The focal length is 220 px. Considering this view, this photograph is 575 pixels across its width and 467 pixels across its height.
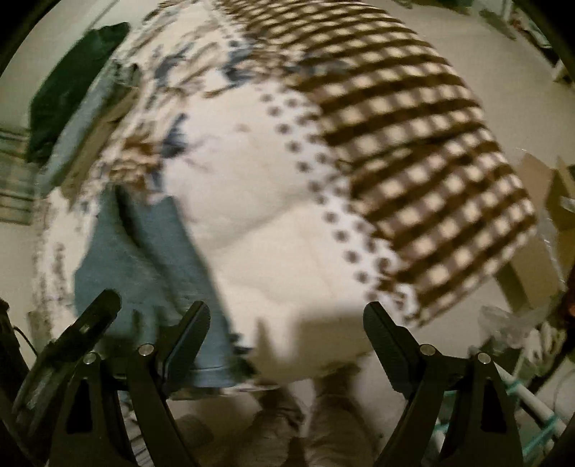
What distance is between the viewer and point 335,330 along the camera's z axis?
206 millimetres

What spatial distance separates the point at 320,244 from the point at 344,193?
0.178 ft

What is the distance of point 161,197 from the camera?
9.90 inches

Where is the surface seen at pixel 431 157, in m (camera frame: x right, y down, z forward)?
(0.147, -0.088, 0.176)

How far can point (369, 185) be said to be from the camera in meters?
0.197

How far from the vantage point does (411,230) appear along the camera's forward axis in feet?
0.614

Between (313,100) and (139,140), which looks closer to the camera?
(313,100)

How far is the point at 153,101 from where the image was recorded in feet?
0.904

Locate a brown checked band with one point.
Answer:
(424, 151)

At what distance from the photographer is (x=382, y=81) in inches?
6.72

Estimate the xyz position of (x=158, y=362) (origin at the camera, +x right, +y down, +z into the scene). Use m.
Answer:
(-0.046, 0.043, 0.062)

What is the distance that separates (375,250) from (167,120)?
0.325m

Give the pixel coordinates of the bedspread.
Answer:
[251,200]

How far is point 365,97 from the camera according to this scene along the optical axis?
0.179 metres

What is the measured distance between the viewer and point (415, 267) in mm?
185

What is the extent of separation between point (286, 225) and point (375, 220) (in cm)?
8.7

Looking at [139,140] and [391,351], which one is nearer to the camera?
[391,351]

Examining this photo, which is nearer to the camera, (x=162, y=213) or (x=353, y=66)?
(x=353, y=66)

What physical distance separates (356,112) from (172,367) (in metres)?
0.242
